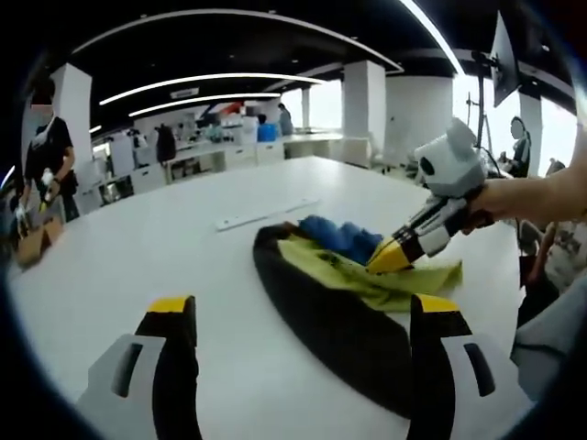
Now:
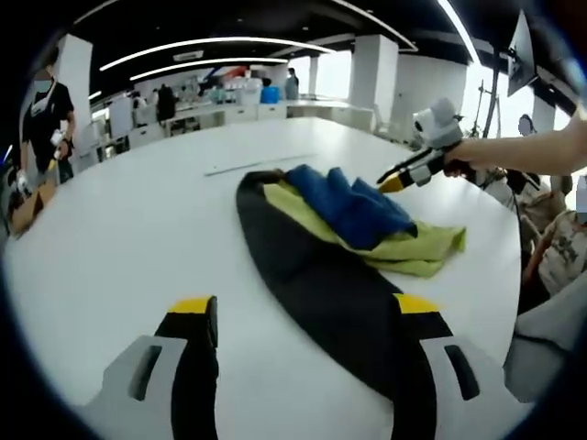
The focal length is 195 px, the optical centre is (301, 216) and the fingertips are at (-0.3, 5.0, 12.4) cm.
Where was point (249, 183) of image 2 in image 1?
[264, 240]
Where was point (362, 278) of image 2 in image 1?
[373, 321]
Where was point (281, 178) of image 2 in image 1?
[291, 231]
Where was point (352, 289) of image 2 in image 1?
[364, 332]
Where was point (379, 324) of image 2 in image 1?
[393, 350]
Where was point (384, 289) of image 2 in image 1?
[394, 329]
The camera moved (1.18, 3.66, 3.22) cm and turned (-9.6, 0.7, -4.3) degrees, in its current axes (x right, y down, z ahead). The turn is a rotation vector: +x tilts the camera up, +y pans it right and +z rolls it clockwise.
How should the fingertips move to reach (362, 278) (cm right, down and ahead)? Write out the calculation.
In image 1: (373, 321)
Lens distortion: too large to triangulate
Depth by eye ≈ 17.6 cm
Right of the camera ≈ 5.9 cm
Down from the camera ≈ 6.0 cm
From the fingertips = (right, down, depth) - fingertips = (5.9, 6.0, 17.6) - (-0.3, 5.0, 12.4) = (6.2, 1.0, 5.2) cm
If I closed now, would that point be between the fingertips? no
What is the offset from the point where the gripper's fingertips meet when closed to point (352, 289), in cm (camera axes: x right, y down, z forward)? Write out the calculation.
In image 1: (364, 332)
Lens distortion: too large to triangulate
Depth by eye ≈ 16.5 cm
Right of the camera ≈ 4.6 cm
Down from the camera ≈ 6.7 cm
From the fingertips = (right, down, depth) - fingertips = (4.6, 6.7, 16.5) - (-0.3, 5.0, 12.4) = (4.9, 1.7, 4.1) cm
If I closed now, would that point be between the fingertips? no
